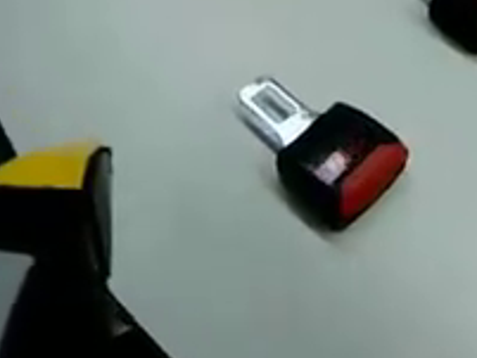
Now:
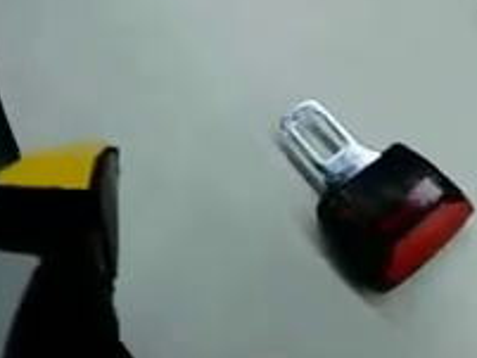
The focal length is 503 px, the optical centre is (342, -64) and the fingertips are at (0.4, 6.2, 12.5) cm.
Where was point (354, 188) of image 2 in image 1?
[305, 143]
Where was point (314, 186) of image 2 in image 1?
[271, 145]
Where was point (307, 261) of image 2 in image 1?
[269, 208]
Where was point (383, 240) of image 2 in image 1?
[336, 185]
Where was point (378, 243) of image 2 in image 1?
[332, 188]
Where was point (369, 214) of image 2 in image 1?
[321, 164]
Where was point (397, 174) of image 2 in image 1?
[342, 128]
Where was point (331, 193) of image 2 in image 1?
[286, 149]
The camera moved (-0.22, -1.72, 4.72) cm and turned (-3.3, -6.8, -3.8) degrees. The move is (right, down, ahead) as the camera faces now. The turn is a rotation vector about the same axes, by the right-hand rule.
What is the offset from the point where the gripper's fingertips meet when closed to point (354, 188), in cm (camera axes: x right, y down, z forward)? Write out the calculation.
In image 1: (305, 143)
Lens distortion: too large to triangulate
Depth ≈ 17.9 cm
Right of the camera ≈ 0.5 cm
Down from the camera ≈ 9.9 cm
Offset = (right, down, depth) - fingertips = (0.5, 9.9, 17.9) - (0.4, 6.2, 12.5) = (0.1, 3.7, 5.4) cm
Between the fingers? no
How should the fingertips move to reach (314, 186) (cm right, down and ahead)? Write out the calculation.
In image 1: (271, 145)
Lens distortion: noticeable, but triangulation still works here
With the camera's turn undone = (271, 145) rotated by (3.3, 6.8, 3.8) degrees = (320, 107)
Disparity in y = 107 - 186 = -79 px
Pixels from centre = 107 - (-64) = 171 px
Depth = (focal length * move down - pixels from centre * move ahead) / disparity = (503 * (-1.72) - 171 * 4.72) / (-79) = (-865.16 - 807.12) / (-79) = -1672.28 / (-79) = 21.2 cm
Right of the camera ≈ -1.3 cm
Down from the camera ≈ 11.6 cm
Offset = (right, down, depth) - fingertips = (-1.3, 11.6, 21.2) - (0.4, 6.2, 12.5) = (-1.7, 5.4, 8.7) cm
Between the fingers? no
